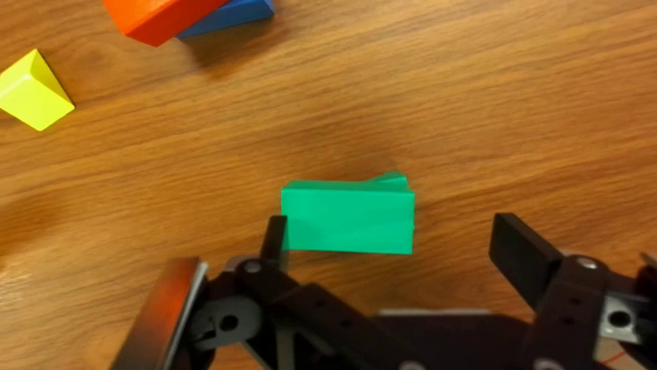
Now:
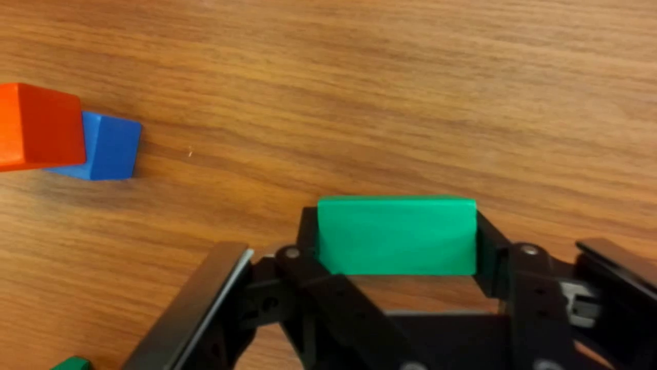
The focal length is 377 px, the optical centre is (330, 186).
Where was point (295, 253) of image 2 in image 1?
on the gripper
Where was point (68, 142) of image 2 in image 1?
out of view
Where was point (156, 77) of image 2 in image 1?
out of view
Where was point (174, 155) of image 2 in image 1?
out of view
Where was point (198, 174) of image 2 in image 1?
out of view
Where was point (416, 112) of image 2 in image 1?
out of view
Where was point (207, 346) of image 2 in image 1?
on the gripper
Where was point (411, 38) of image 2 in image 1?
out of view
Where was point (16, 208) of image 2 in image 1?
[191, 102]
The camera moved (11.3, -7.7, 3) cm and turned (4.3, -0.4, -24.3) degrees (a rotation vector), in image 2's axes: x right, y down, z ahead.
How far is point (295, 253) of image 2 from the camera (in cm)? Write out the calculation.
In image 1: it moves with the camera, so can't triangulate
Depth by eye ≈ 12.2 cm
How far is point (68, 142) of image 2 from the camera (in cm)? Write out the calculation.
In image 1: out of view, so can't triangulate
Depth by eye ≈ 15.6 cm
